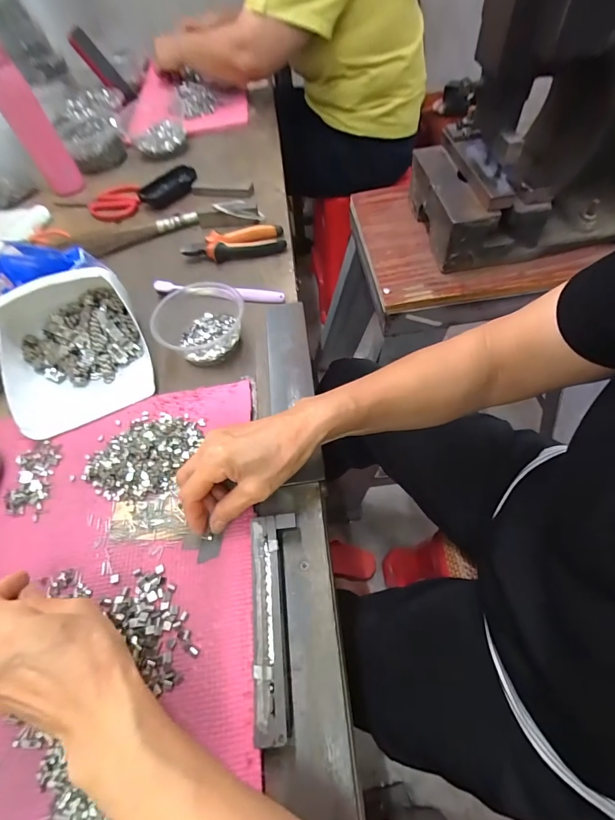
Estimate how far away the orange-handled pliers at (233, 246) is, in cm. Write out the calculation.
Opposite edges: (181, 252), (284, 237)
Real span parallel to the image plane ≈ 15.7 cm
Span in the image = √((284 − 181)² + (252 − 237)²) = 104 px
Focal length ≈ 380 px
Distance from the camera = focal length × real span / span in the image = 380 × 15.7 / 104 = 57.4 cm
